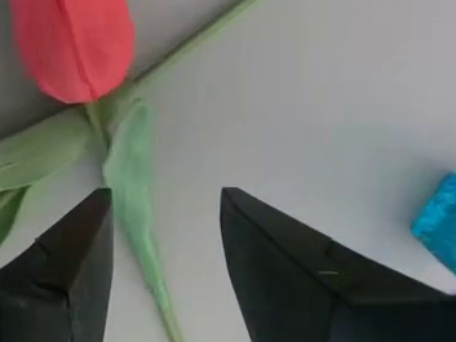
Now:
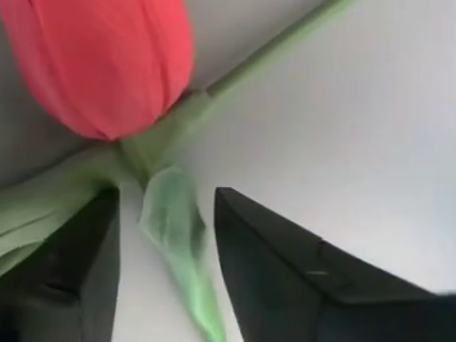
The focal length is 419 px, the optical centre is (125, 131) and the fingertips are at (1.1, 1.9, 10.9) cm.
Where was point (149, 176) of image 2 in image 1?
[109, 133]
